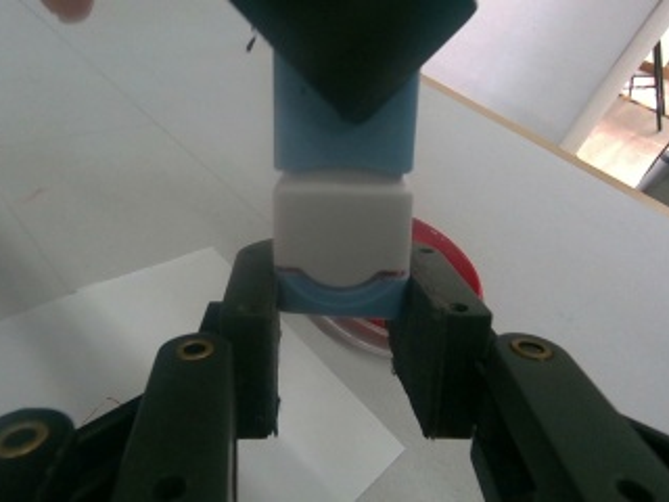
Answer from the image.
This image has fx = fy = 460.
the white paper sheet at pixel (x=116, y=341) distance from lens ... 139 millimetres.
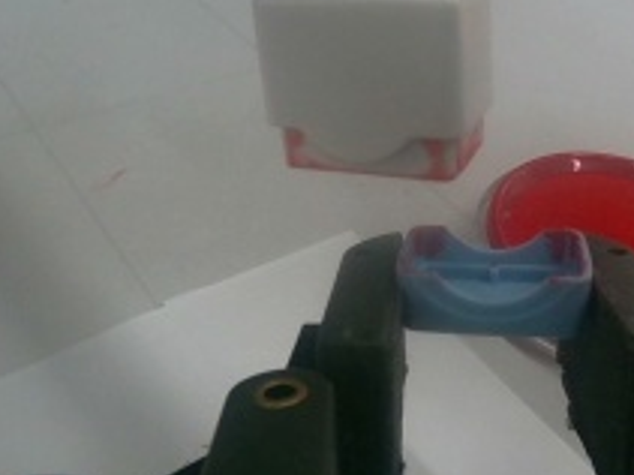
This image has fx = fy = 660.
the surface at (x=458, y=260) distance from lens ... 77 millimetres.
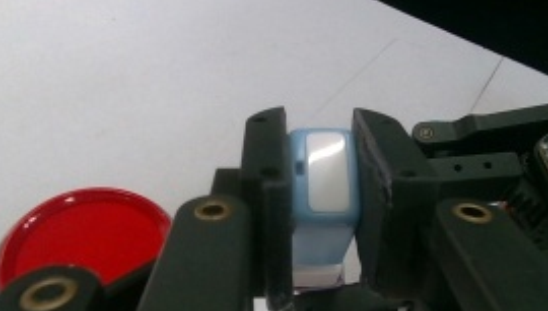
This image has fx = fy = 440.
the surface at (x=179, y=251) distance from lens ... 68 millimetres.
